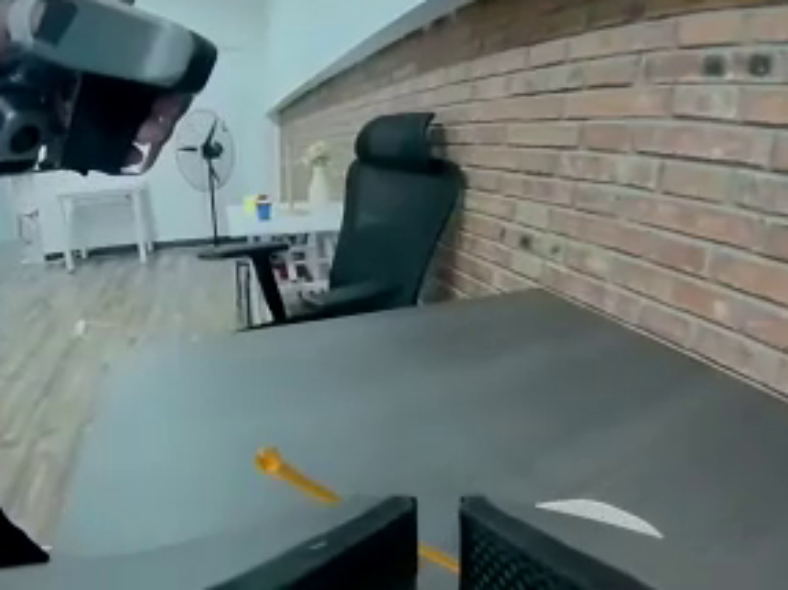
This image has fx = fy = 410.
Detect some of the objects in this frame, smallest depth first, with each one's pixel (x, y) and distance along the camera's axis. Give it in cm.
1. black office chair: [402, 196], 124.7 cm
2. white table: [311, 231], 158.5 cm
3. white table: [133, 193], 351.8 cm

